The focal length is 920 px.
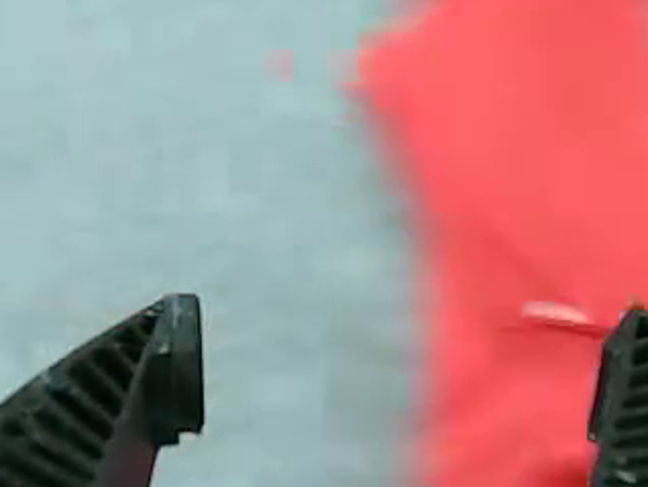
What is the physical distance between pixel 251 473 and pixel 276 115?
4.77 inches

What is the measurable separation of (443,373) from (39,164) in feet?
0.504

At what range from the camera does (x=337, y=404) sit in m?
0.300

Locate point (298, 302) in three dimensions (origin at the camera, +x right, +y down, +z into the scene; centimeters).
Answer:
(-0.9, 1.9, 30.8)

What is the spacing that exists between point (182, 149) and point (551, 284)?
0.131 metres

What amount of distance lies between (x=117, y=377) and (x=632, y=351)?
63mm

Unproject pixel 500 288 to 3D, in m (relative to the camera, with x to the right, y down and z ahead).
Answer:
(0.057, 0.014, 0.312)

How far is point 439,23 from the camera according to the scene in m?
0.337

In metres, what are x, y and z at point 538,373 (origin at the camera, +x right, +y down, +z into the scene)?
(0.067, 0.041, 0.304)

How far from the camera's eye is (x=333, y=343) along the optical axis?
0.305m

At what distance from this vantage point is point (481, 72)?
333 mm

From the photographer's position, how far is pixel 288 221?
0.316 meters

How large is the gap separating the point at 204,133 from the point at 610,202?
140 mm

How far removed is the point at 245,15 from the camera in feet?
1.099

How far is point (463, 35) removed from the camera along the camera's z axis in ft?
1.103

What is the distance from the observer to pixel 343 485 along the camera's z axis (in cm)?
29.3

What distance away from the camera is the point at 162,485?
0.959ft

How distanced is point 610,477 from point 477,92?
248mm
